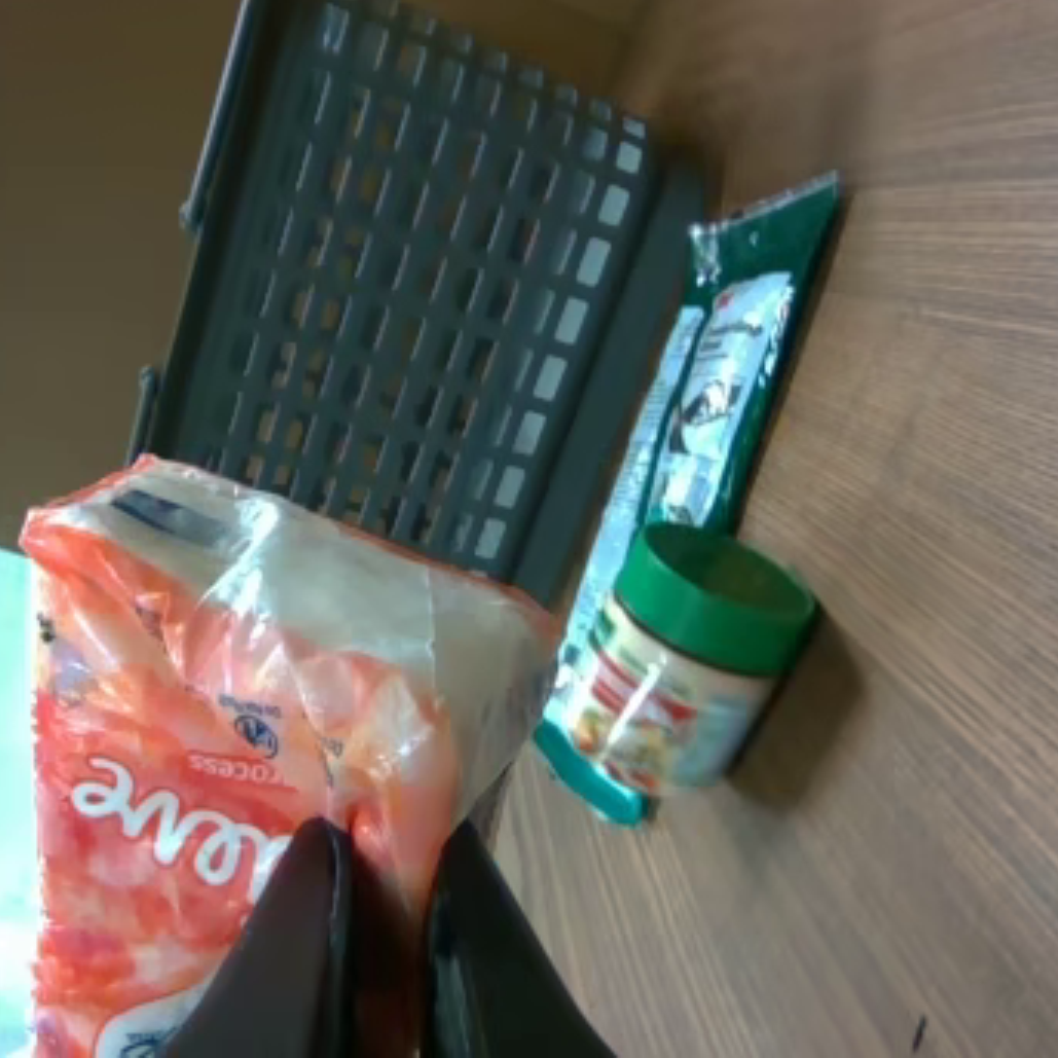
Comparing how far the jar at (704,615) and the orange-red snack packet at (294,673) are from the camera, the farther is the jar.
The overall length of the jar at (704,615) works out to 0.095 m.
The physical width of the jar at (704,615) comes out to 0.062 m.
